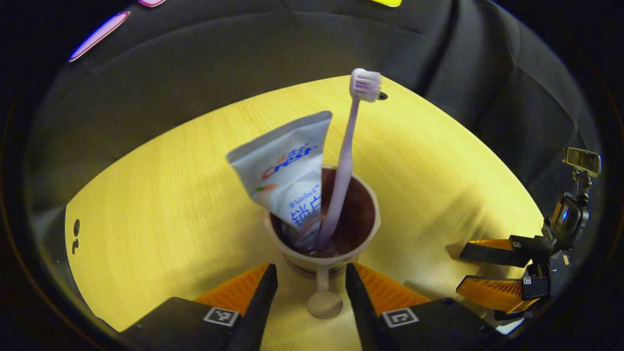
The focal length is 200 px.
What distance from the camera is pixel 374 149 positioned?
291mm

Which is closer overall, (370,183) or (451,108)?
(370,183)

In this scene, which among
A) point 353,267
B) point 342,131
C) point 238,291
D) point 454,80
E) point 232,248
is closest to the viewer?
point 238,291

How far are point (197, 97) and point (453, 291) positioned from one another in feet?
1.789

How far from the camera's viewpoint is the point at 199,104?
0.321 meters

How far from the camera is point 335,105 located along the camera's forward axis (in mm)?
371

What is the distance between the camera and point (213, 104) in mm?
344

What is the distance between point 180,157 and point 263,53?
0.868ft

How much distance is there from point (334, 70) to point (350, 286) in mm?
507

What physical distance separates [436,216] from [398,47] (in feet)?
1.789

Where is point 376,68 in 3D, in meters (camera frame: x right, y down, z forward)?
(0.195, -0.371, 0.476)

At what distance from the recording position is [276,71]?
34.8 centimetres

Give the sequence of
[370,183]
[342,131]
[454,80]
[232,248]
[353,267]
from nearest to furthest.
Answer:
[353,267] → [232,248] → [370,183] → [342,131] → [454,80]

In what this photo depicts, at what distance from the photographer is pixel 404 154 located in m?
0.288

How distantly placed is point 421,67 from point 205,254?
0.846m

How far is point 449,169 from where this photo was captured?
0.271 meters

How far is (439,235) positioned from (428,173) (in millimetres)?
113

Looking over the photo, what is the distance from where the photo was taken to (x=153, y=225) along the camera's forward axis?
19.6 centimetres

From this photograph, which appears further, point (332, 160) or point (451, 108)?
point (451, 108)

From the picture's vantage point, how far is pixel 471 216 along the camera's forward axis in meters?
0.211

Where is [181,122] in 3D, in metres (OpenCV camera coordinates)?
(-0.279, -0.132, 0.329)

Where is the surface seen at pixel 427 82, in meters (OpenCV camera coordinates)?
(0.451, -0.421, 0.571)

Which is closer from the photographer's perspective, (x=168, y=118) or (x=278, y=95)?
(x=168, y=118)
